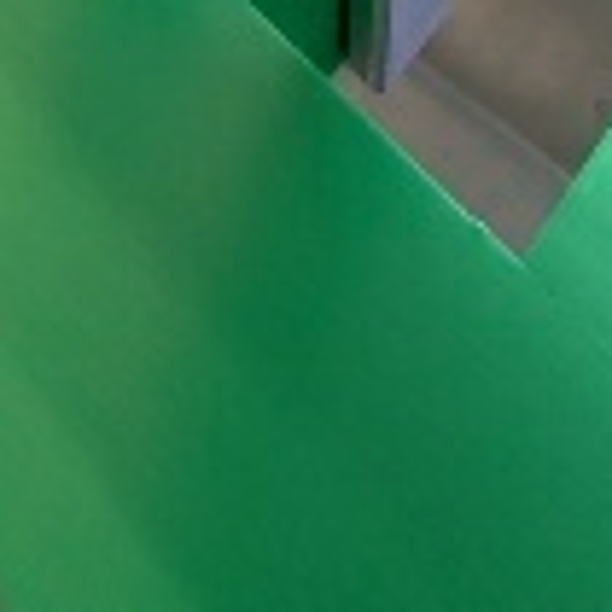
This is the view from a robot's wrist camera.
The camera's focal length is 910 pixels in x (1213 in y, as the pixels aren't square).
camera-to-point at (311, 422) distance (m):
0.09
the point at (311, 422)–the point at (521, 381) distance (m):
0.02
depth of the point at (521, 381) (m):
0.10
Euclidean distance the point at (259, 329) to the point at (539, 445) (m):
0.03
depth at the point at (259, 329) (m):
0.10
